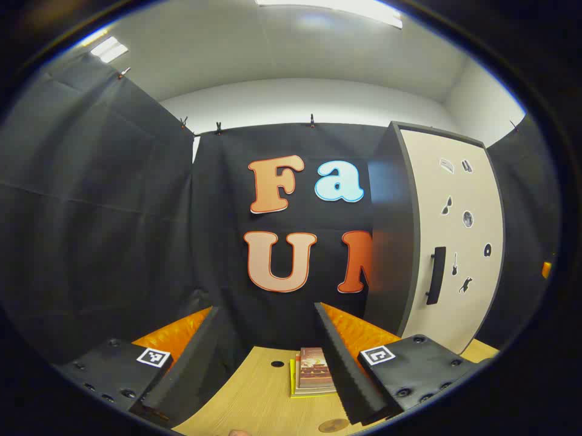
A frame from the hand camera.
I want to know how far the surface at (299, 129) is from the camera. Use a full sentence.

By my estimate, the surface at (299, 129) is 98.8 cm from the camera.

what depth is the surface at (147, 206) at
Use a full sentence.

Measured from the camera, the surface at (147, 206) is 60.2 cm away.

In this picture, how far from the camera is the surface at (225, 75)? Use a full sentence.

The surface at (225, 75) sits 136.5 cm from the camera.

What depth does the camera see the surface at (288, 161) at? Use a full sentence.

From the lens, the surface at (288, 161) is about 94.6 cm away.

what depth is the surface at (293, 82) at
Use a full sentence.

The z-distance from the camera to the surface at (293, 82) is 127.1 cm.

